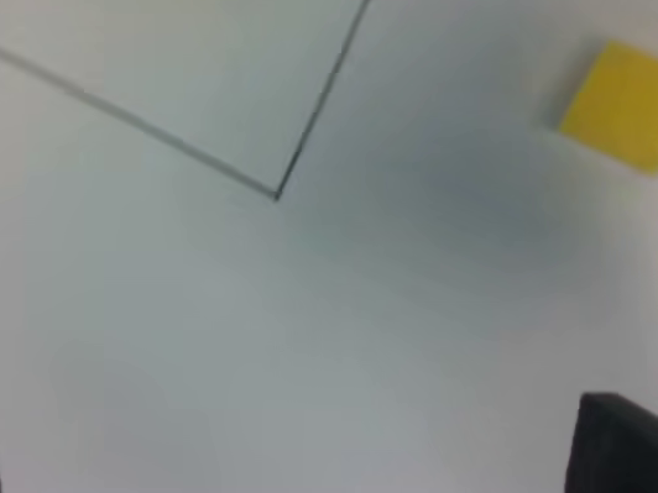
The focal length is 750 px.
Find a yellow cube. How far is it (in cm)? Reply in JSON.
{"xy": [615, 120], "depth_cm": 33.5}
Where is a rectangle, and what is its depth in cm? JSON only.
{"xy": [277, 193], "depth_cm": 40.4}
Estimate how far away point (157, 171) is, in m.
0.441
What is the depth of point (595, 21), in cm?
33.6
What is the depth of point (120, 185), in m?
0.454
